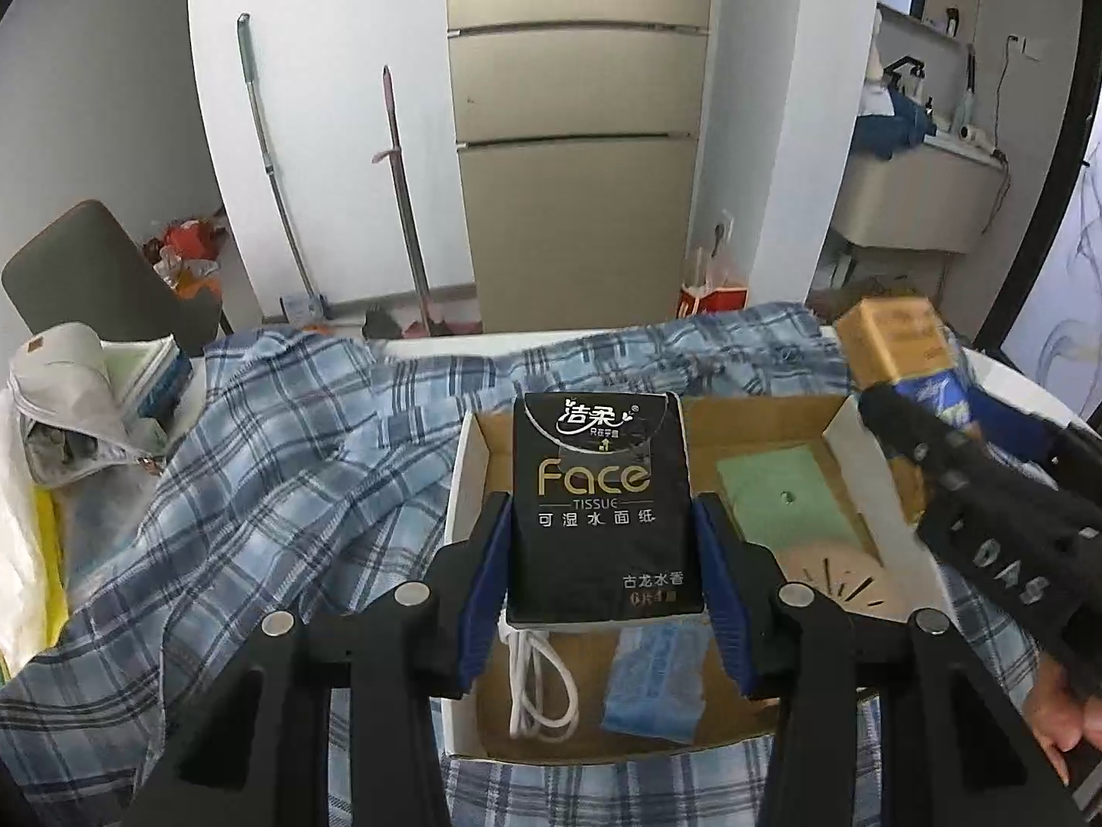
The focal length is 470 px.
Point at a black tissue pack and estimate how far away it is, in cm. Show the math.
Location: (602, 548)
Endpoints: (514, 510), (690, 510)
Apparent size = 690 - 514 = 176 px
Actual size ≈ 4.3 cm
Distance from the camera = focal length × actual size / apparent size = 470 × 4.3 / 176 = 11.5 cm
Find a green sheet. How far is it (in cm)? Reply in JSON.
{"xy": [780, 500], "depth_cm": 26.2}
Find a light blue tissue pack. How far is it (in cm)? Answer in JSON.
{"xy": [652, 697], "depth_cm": 16.1}
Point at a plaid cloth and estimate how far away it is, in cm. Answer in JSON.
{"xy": [307, 489], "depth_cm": 23.7}
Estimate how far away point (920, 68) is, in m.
1.06
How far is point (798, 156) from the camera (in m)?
1.07
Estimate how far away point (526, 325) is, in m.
1.21
